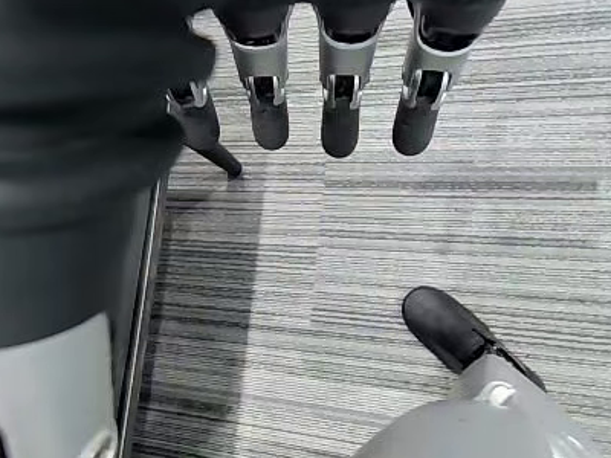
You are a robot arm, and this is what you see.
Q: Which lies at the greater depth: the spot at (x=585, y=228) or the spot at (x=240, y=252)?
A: The spot at (x=240, y=252)
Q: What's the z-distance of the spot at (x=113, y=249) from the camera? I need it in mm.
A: 62 millimetres
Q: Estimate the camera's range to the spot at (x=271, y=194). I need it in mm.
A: 674 millimetres
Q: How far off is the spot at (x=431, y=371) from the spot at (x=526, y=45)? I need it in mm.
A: 408 millimetres
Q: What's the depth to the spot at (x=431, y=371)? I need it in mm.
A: 564 millimetres
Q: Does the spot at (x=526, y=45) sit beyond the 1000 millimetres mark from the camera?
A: No
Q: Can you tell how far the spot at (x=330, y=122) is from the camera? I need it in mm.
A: 169 millimetres
